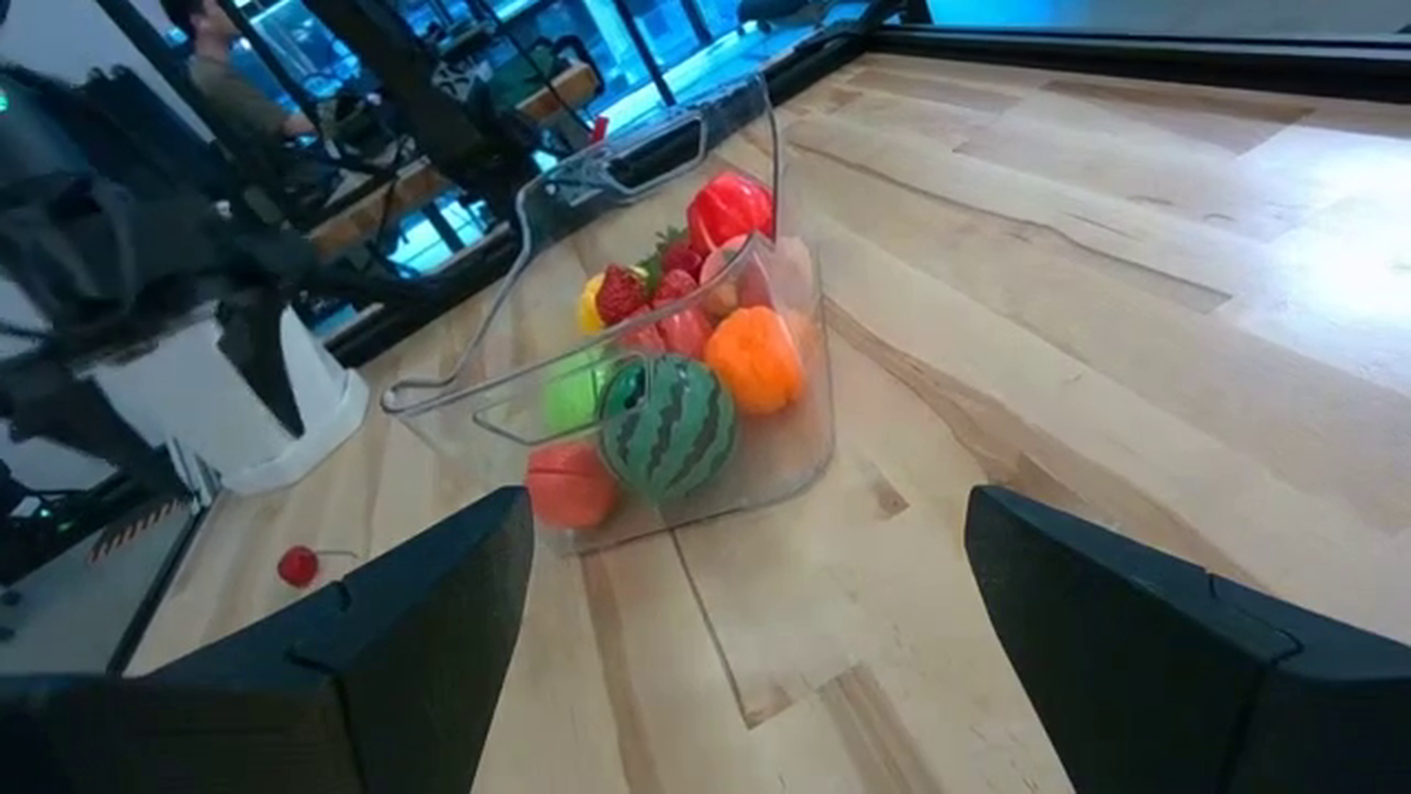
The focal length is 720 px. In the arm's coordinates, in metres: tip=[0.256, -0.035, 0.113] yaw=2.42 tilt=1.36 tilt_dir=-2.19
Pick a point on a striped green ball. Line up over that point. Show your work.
Striped green ball: pixel (669, 426)
Where the gripper would land: below the image
Offset right in the image ≈ -0.064 m
Offset up in the image ≈ 0.151 m
Image right, in the arm's axes = (cos(yaw), sin(yaw)) = (cos(2.42), sin(2.42)) = (-0.751, 0.661)
Image up, in the arm's axes = (-sin(yaw), cos(yaw)) = (-0.661, -0.751)
Move = offset right * image right + offset up * image up = -0.064 * (-0.751, 0.661) + 0.151 * (-0.661, -0.751) = (-0.052, -0.156) m
Target = tip + move = (0.256, -0.035) + (-0.052, -0.156) = (0.204, -0.191) m
Length of the move = sqrt((-0.052)^2 + (-0.156)^2) = 0.164 m
Lined up already (within 0.02 m)? 0.164 >= 0.02, so no
